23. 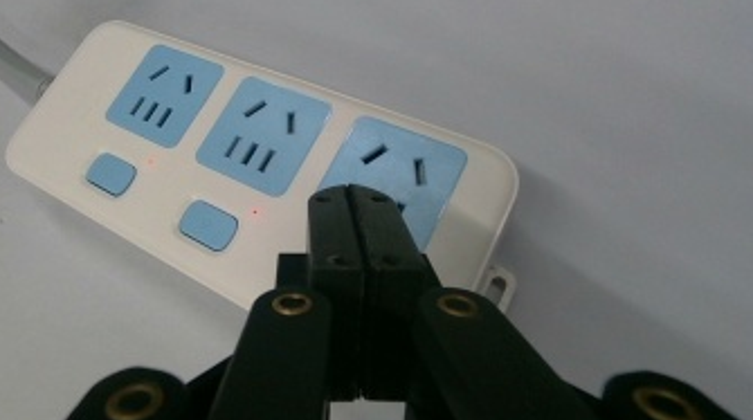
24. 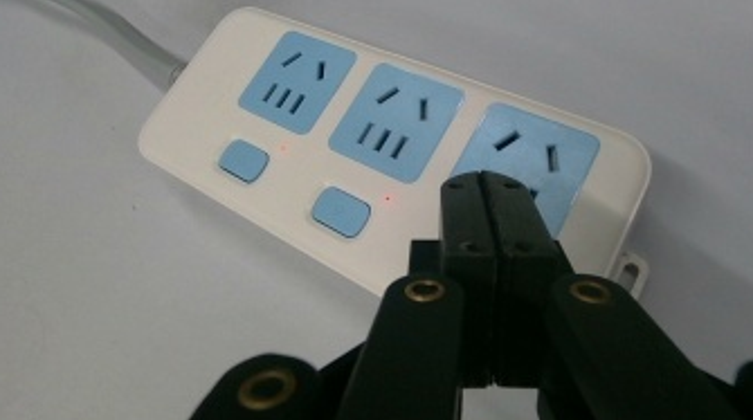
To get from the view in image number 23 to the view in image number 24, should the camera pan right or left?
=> left
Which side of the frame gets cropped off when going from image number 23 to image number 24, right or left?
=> right
